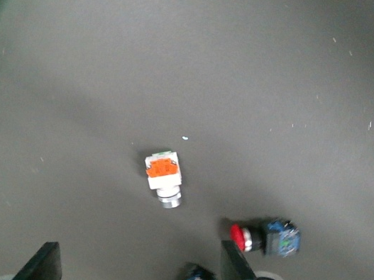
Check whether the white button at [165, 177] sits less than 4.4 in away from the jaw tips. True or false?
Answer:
false
